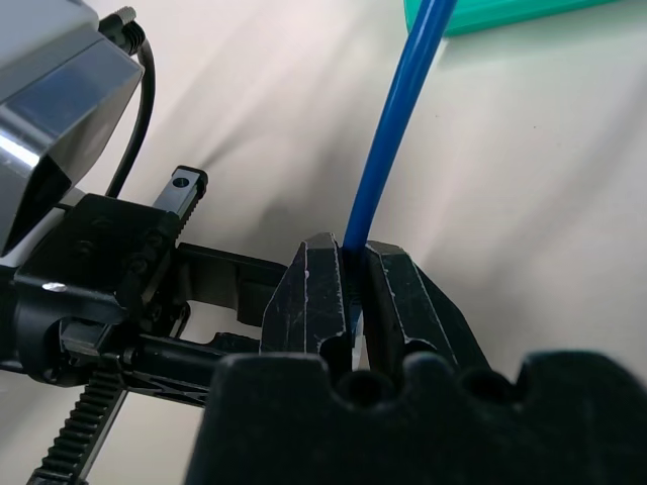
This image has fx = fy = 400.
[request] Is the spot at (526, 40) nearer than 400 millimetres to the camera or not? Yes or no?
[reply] yes
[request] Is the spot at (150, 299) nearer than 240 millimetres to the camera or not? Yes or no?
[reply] yes
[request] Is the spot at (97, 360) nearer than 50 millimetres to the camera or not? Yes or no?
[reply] no
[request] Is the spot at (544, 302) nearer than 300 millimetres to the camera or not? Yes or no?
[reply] yes
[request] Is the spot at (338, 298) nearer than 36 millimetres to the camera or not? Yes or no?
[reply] no
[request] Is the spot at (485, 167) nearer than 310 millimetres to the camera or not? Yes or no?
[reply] yes
